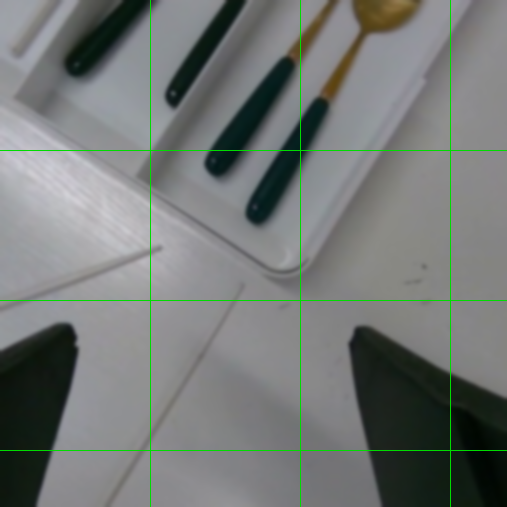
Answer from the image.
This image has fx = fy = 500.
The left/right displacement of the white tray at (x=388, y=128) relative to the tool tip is nine centimetres right.
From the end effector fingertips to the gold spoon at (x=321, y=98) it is twenty centimetres.
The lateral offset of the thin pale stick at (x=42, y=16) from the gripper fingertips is eleven centimetres left.
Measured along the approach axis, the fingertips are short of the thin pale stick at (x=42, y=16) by twenty-three centimetres.
